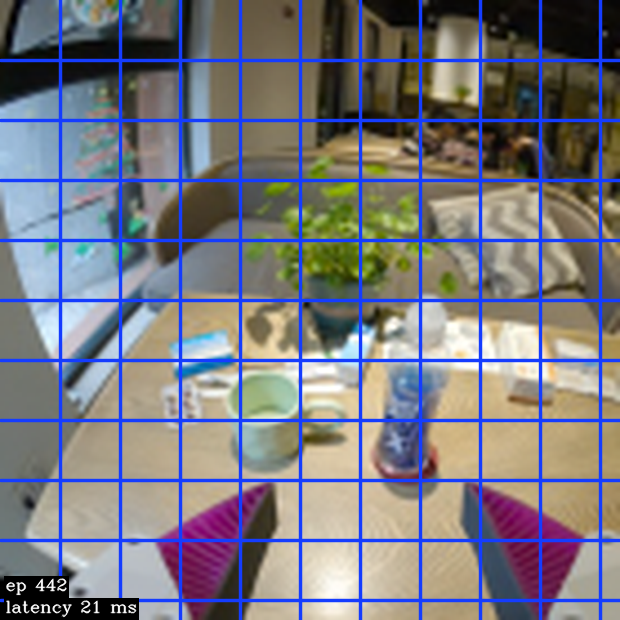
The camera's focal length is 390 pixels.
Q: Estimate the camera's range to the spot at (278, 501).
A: 0.44 m
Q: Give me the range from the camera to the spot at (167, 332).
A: 0.74 m
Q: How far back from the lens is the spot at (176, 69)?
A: 1.49 m
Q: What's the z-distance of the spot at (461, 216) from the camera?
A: 1.39 m
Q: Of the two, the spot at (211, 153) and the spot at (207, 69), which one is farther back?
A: The spot at (211, 153)
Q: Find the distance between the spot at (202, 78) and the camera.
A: 1.60 m
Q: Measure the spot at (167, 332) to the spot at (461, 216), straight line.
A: 1.15 m
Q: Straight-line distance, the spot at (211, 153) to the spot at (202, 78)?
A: 0.41 m
